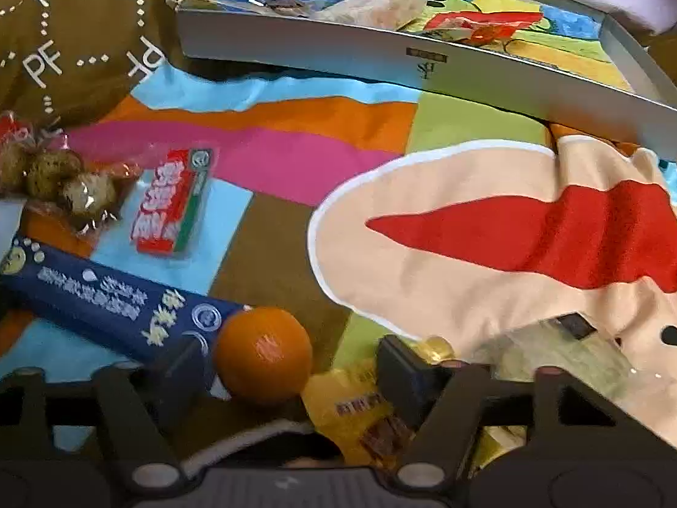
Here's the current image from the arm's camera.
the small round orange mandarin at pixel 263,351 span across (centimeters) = 3.4
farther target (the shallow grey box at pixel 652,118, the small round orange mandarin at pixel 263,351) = shallow grey box
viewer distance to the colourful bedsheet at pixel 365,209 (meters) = 0.214
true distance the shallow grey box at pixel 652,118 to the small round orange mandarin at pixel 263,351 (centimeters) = 25.2
